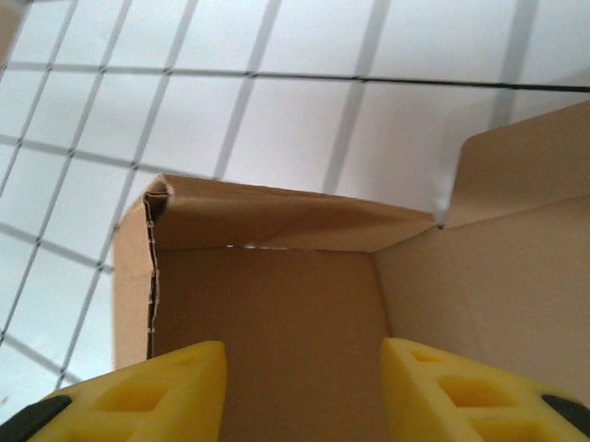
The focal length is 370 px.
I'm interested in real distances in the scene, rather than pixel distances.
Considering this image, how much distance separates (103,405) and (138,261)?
0.056 meters

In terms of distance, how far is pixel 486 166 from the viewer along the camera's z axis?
22.6 centimetres

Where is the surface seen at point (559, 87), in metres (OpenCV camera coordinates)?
(0.162, -0.085, 0.221)

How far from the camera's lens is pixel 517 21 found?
239mm

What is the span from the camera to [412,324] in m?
0.223

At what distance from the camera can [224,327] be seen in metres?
0.147

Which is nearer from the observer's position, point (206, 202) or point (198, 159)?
point (206, 202)

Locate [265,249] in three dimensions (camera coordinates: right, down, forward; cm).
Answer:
(-1.4, 1.2, 17.6)

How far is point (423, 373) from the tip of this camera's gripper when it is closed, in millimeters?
33

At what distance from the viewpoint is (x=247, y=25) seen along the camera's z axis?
1.087 ft

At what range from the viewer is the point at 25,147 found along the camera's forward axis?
0.428m

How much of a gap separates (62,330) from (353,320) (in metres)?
0.292

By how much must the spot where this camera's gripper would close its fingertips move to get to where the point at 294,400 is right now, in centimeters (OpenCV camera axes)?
(-0.2, 4.1, 6.2)

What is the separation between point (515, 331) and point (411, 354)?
16.0cm

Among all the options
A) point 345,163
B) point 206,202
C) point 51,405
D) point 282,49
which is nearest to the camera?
point 51,405

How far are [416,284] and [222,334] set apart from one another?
133mm

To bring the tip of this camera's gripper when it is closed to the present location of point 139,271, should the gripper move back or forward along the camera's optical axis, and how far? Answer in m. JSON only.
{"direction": "forward", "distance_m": 0.019}

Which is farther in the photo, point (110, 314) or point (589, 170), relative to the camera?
point (110, 314)

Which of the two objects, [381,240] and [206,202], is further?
[381,240]

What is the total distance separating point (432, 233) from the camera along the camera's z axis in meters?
0.230

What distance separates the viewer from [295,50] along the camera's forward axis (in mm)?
304

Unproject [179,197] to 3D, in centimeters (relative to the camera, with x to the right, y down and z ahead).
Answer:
(-3.5, -0.8, 11.1)

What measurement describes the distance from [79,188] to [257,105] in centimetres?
21.2

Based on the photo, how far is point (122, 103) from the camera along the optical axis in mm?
376

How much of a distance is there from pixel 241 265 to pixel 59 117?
38.0 centimetres

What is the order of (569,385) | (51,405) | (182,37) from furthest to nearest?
1. (182,37)
2. (569,385)
3. (51,405)

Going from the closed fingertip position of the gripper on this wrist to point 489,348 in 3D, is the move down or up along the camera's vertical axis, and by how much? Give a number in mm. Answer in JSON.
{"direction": "down", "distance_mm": 36}
